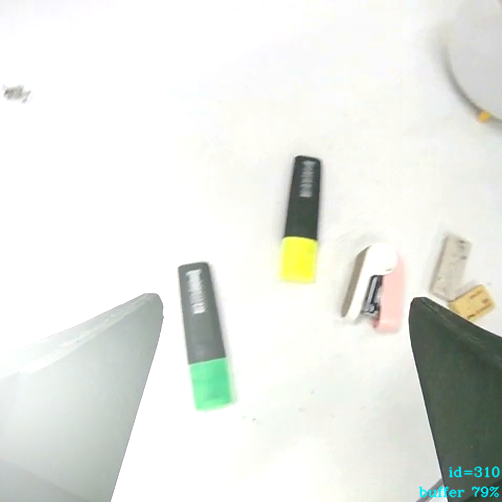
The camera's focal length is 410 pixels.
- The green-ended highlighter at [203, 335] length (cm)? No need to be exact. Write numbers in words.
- Ten centimetres.
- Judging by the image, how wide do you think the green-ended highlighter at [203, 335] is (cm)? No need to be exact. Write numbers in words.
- Three centimetres.
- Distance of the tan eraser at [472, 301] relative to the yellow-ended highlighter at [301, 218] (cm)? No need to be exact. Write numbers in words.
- Sixteen centimetres.
